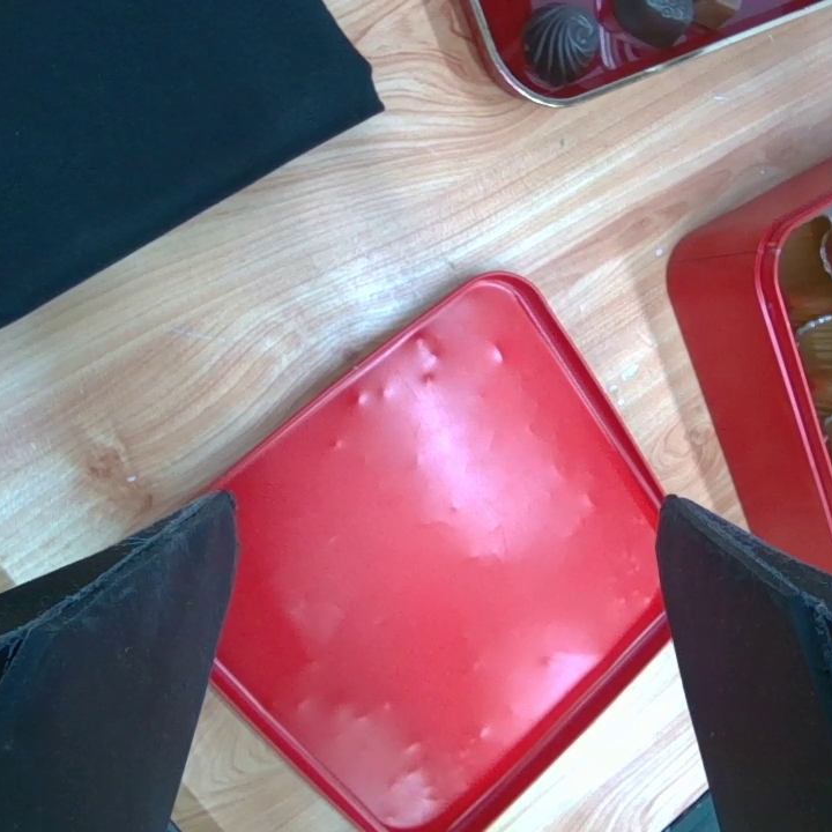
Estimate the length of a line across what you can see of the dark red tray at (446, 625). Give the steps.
Actual span ~ 19.1 cm
Edges: (259, 729), (623, 428)
Apparent span = sqrt((623 - 259)**2 + (729 - 428)**2) = 472 px
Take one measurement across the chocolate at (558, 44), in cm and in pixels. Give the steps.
Actual span ~ 2.9 cm
Edges: (522, 44), (599, 44)
Apparent span = 599 - 522 = 77 px
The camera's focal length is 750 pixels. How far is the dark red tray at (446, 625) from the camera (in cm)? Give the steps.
Distance = focal length * actual span / apparent span = 750 * 19.1 / 472 = 30.3 cm
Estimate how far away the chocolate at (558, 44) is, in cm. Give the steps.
Distance = focal length * actual span / apparent span = 750 * 2.9 / 77 = 28.2 cm
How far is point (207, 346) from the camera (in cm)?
26.1
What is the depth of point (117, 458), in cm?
25.3
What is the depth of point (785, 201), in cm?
30.8
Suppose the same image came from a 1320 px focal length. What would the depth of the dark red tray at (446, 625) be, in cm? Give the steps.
Distance = focal length * actual span / apparent span = 1320 * 19.1 / 472 = 53.4 cm
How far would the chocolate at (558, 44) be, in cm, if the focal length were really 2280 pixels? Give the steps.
Distance = focal length * actual span / apparent span = 2280 * 2.9 / 77 = 85.9 cm
